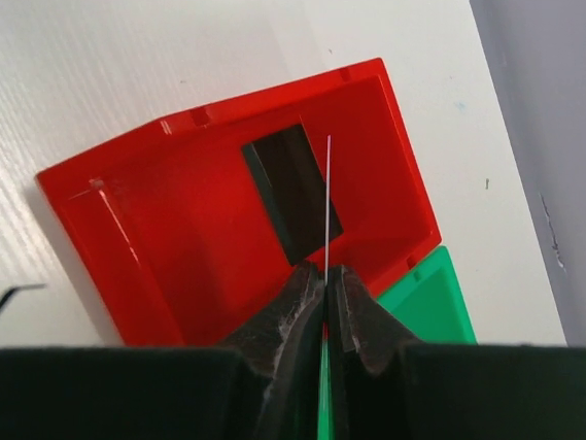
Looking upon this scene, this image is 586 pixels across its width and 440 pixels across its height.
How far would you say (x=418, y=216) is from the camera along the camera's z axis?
0.265 meters

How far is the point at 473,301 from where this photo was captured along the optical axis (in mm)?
417

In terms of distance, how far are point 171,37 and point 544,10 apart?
39.5 centimetres

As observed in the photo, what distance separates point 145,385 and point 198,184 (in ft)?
0.777

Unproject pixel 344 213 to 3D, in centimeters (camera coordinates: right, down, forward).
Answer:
(3.7, -0.4, 31.4)

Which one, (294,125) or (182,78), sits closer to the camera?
(182,78)

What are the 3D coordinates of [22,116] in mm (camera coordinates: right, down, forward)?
(-126, -48, 217)

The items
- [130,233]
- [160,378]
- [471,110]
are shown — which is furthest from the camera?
[471,110]

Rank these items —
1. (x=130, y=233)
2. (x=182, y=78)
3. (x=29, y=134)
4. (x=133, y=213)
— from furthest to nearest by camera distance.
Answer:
(x=182, y=78)
(x=133, y=213)
(x=29, y=134)
(x=130, y=233)

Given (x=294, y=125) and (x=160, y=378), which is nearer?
(x=160, y=378)

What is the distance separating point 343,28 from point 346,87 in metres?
0.130

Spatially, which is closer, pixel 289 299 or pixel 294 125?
pixel 289 299

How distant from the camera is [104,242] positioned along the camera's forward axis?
0.196 metres

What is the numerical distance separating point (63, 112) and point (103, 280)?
89 mm

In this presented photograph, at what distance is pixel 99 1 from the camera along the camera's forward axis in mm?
240

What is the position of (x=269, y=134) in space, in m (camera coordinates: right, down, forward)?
(-0.015, -0.056, 0.294)

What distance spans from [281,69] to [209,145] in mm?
81

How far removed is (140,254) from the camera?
0.200 m

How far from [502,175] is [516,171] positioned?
0.033 meters

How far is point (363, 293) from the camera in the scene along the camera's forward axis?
0.106m

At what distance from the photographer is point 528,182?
1.633 feet

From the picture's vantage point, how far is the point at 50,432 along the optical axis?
0.032 m

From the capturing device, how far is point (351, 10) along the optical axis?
34.9 centimetres
